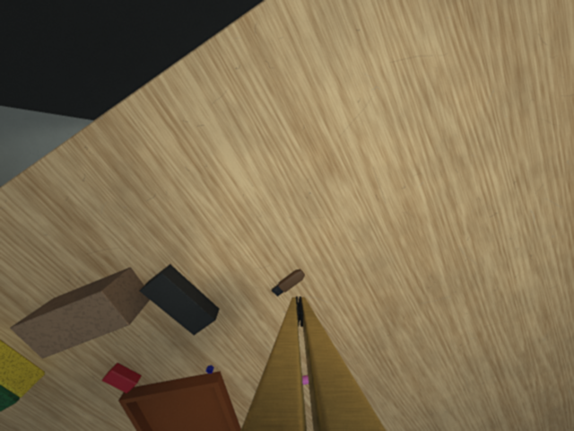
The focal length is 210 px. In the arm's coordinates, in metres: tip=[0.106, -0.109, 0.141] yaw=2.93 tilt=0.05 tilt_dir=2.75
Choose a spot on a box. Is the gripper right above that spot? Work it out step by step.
Box: pixel (180, 300)
Where the gripper would land: (288, 243)
Error right in the picture ≈ -0.127 m
Error up in the picture ≈ -0.058 m
Picture right, in the arm's axes = (cos(yaw), sin(yaw)) = (cos(2.93), sin(2.93)) = (-0.978, 0.210)
Picture up, in the arm's axes = (-sin(yaw), cos(yaw)) = (-0.210, -0.978)
Move = error right × picture right + error up × picture up = -0.127 × (-0.978, 0.210) + (-0.058) × (-0.210, -0.978) = (0.136, 0.030) m
Goal = tip + move = (0.106, -0.109) + (0.136, 0.030) = (0.242, -0.079) m
Length of the move = √(0.136² + 0.030²) = 0.139 m
Lined up (within 0.02 m)? 0.139 ≥ 0.02, so no
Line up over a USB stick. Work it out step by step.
USB stick: pixel (288, 282)
Where the gripper would land: (288, 243)
Error right in the picture ≈ -0.001 m
Error up in the picture ≈ -0.048 m
Picture right, in the arm's axes = (cos(yaw), sin(yaw)) = (cos(2.93), sin(2.93)) = (-0.978, 0.210)
Picture up, in the arm's axes = (-sin(yaw), cos(yaw)) = (-0.210, -0.978)
Move = error right × picture right + error up × picture up = -0.001 × (-0.978, 0.210) + (-0.048) × (-0.210, -0.978) = (0.011, 0.047) m
Goal = tip + move = (0.106, -0.109) + (0.011, 0.047) = (0.117, -0.062) m
Length of the move = √(0.011² + 0.047²) = 0.048 m
Lined up before moving (within 0.02 m)? 0.048 ≥ 0.02, so no
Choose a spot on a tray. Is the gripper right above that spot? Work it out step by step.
Tray: pixel (181, 406)
Where the gripper would land: (288, 243)
Error right in the picture ≈ -0.163 m
Error up in the picture ≈ -0.264 m
Picture right, in the arm's axes = (cos(yaw), sin(yaw)) = (cos(2.93), sin(2.93)) = (-0.978, 0.210)
Picture up, in the arm's axes = (-sin(yaw), cos(yaw)) = (-0.210, -0.978)
Move = error right × picture right + error up × picture up = -0.163 × (-0.978, 0.210) + (-0.264) × (-0.210, -0.978) = (0.215, 0.224) m
Goal = tip + move = (0.106, -0.109) + (0.215, 0.224) = (0.321, 0.115) m
Length of the move = √(0.215² + 0.224²) = 0.310 m
Lined up (within 0.02 m)? 0.310 ≥ 0.02, so no
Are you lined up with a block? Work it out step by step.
Block: pixel (122, 377)
Where the gripper would land: (288, 243)
Error right in the picture ≈ -0.225 m
Error up in the picture ≈ -0.184 m
Picture right, in the arm's axes = (cos(yaw), sin(yaw)) = (cos(2.93), sin(2.93)) = (-0.978, 0.210)
Picture up, in the arm's axes = (-sin(yaw), cos(yaw)) = (-0.210, -0.978)
Move = error right × picture right + error up × picture up = -0.225 × (-0.978, 0.210) + (-0.184) × (-0.210, -0.978) = (0.259, 0.133) m
Goal = tip + move = (0.106, -0.109) + (0.259, 0.133) = (0.365, 0.024) m
Length of the move = √(0.259² + 0.133²) = 0.291 m
Lined up (within 0.02 m)? 0.291 ≥ 0.02, so no
